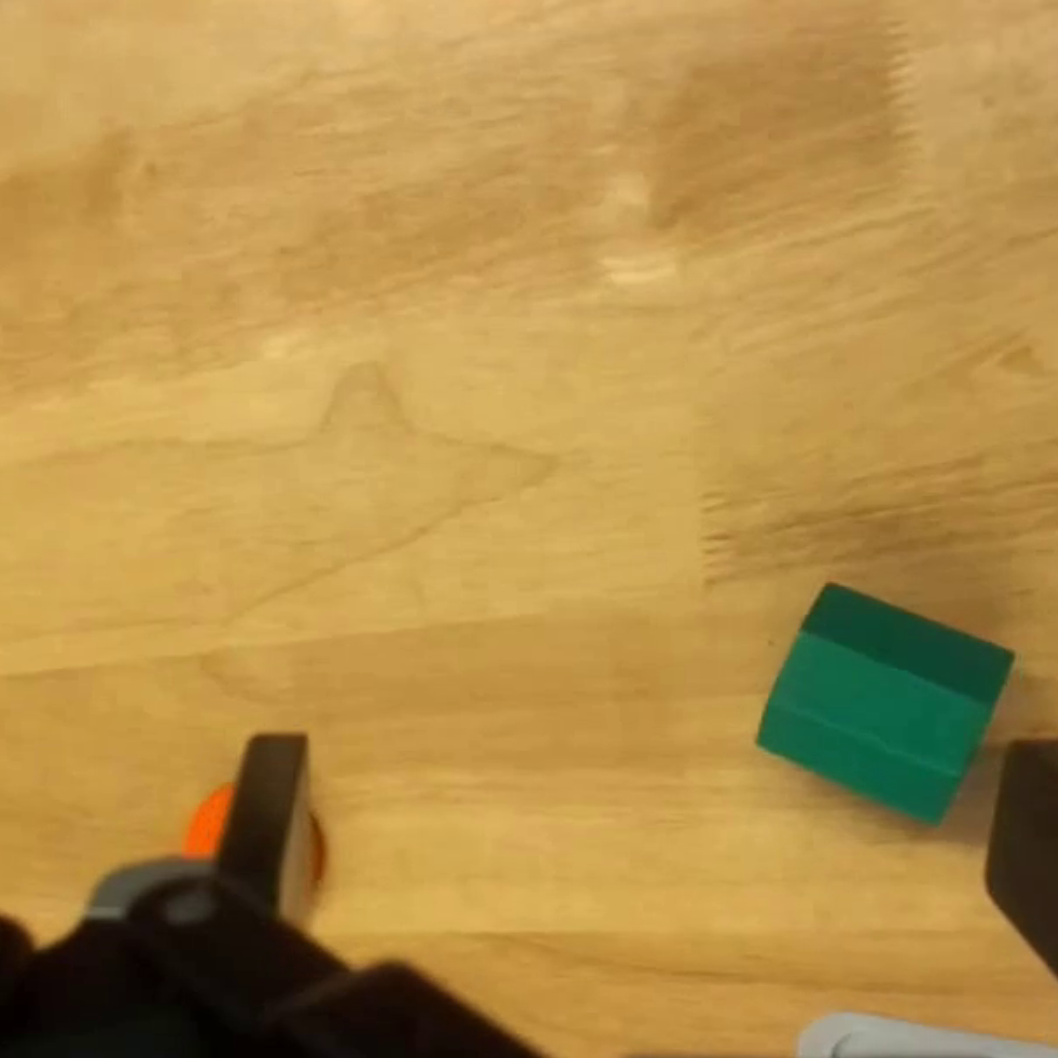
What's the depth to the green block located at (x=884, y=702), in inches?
Looks like 9.6 in.

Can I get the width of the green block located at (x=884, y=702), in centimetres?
Approximately 3.9 cm.

